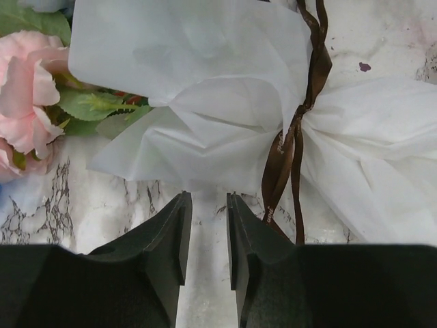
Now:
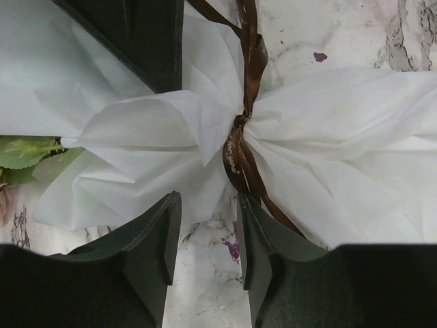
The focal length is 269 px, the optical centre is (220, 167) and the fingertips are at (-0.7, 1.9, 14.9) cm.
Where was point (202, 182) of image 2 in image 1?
[256, 159]
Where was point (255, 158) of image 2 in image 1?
[304, 147]
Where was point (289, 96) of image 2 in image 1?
[352, 95]
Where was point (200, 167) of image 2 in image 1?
[260, 145]
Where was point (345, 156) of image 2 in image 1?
[391, 156]
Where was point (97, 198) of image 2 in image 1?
[163, 154]
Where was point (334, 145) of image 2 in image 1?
[384, 146]
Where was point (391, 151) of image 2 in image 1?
[426, 158]
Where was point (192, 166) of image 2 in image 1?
[253, 142]
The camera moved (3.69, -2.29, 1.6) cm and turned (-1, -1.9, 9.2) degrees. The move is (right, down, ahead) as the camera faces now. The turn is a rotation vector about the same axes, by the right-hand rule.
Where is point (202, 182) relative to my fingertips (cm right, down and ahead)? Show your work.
Match in image 1: (256, 159)
Lens distortion: small
Without the rotation = (256, 159) rotated by (1, 1.9, -9.2) degrees = (263, 148)
Shift in x = 263 − 202 = 61 px
Pixels from centre = 263 − 220 = 43 px
Depth = (focal length × move right − pixels from centre × move ahead) ÷ shift = (269 × 3.69 − 43 × 1.6) ÷ 61 = (992.61 − 68.8) ÷ 61 = 923.81 ÷ 61 = 15.1 cm
Right of the camera = (x − centre x) × depth ÷ focal length = (202 − 220) × 15.1 ÷ 269 = -1.0 cm
Down from the camera = (y − centre y) × depth ÷ focal length = (182 − 167) × 15.1 ÷ 269 = 0.8 cm
Offset = (right, down, depth) − fingertips = (-1.0, 0.8, 15.1) − (-0.7, 1.9, 14.9) = (-0.3, -1.1, 0.2) cm
If I closed now, would that point be between the fingertips? maybe
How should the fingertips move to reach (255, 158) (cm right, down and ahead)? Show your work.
Match in image 1: (304, 147)
Lens distortion: small
Without the rotation = (304, 147) rotated by (1, 1.9, -9.2) degrees = (309, 128)
Shift in x = 309 − 255 = 54 px
Pixels from centre = 309 − 220 = 89 px
Depth = (focal length × move right − pixels from centre × move ahead) ÷ shift = (269 × 3.69 − 89 × 1.6) ÷ 54 = (992.61 − 142.4) ÷ 54 = 850.21 ÷ 54 = 15.7 cm
Right of the camera = (x − centre x) × depth ÷ focal length = (255 − 220) × 15.7 ÷ 269 = 2.0 cm
Down from the camera = (y − centre y) × depth ÷ focal length = (158 − 167) × 15.7 ÷ 269 = -0.5 cm
Offset = (right, down, depth) − fingertips = (2.0, -0.5, 15.7) − (-0.7, 1.9, 14.9) = (2.7, -2.4, 0.8) cm
If I closed now, would that point be between the fingertips? no
